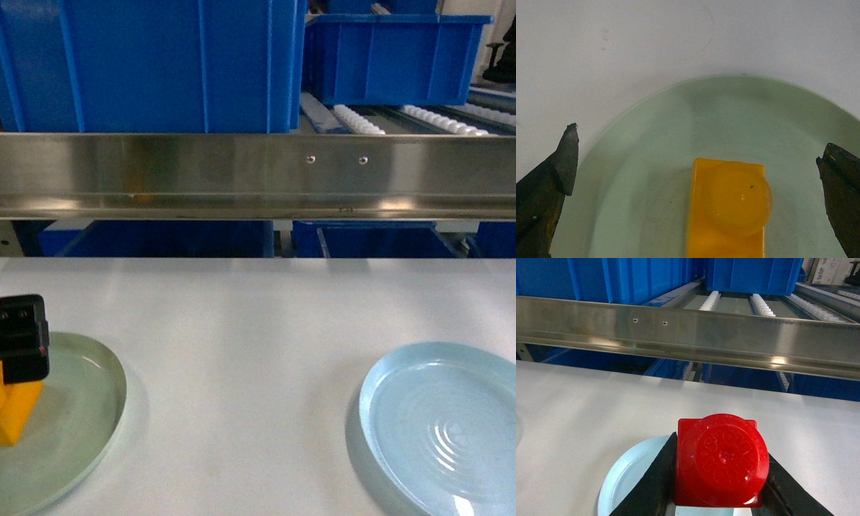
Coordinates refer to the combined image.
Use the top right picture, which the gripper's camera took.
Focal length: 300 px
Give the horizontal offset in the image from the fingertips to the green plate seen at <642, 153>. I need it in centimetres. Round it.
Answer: For the green plate seen at <642, 153>: 2 centimetres left.
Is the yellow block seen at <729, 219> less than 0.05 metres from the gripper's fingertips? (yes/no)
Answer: yes
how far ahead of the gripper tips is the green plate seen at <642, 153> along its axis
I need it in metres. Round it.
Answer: 0.05 metres from the fingertips.
